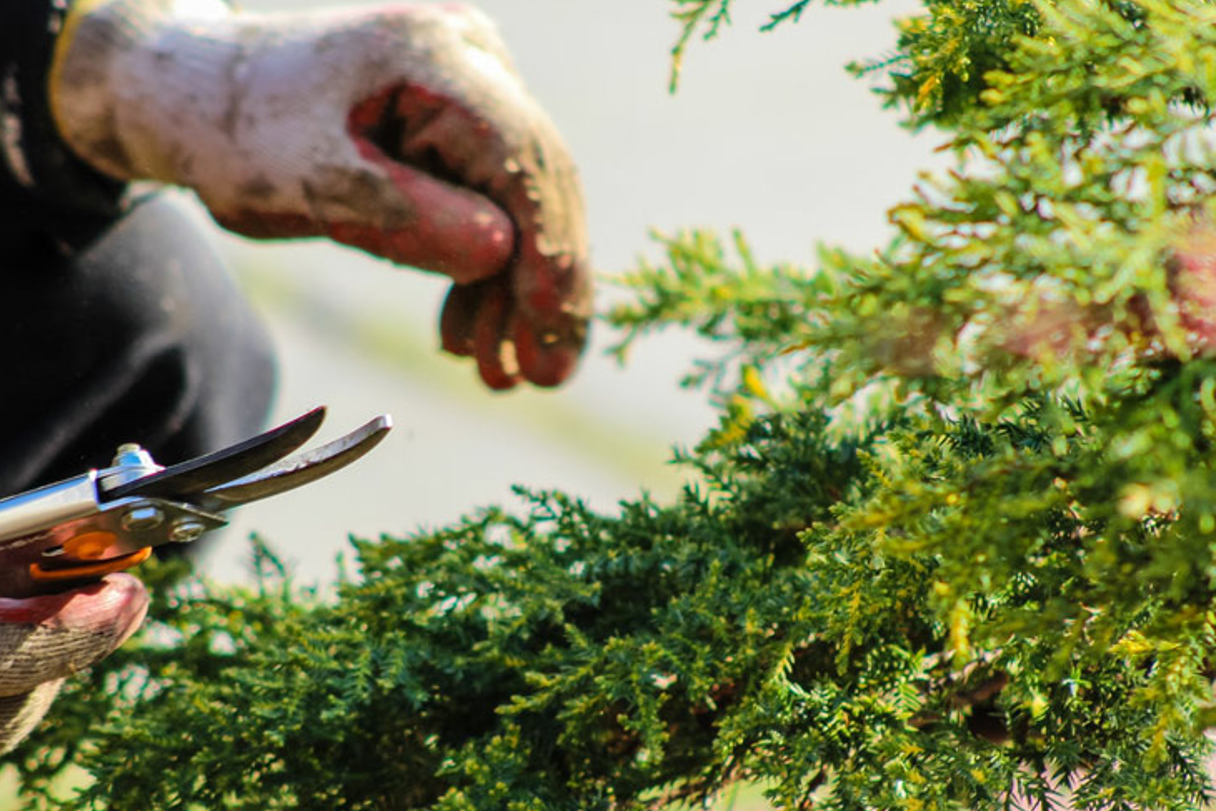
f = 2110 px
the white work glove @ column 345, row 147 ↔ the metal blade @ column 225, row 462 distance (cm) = 16
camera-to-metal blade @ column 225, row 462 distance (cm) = 54
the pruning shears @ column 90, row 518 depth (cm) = 53
